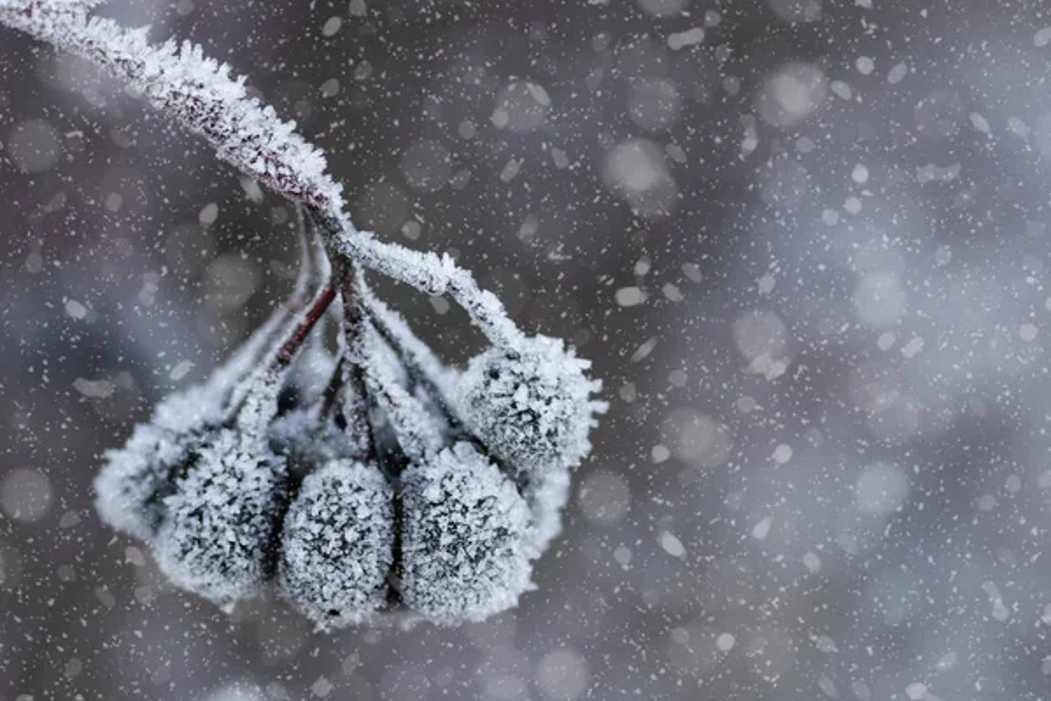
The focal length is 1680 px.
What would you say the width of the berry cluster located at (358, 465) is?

0.032m

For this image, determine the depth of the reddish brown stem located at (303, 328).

0.103m

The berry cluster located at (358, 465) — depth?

0.106m

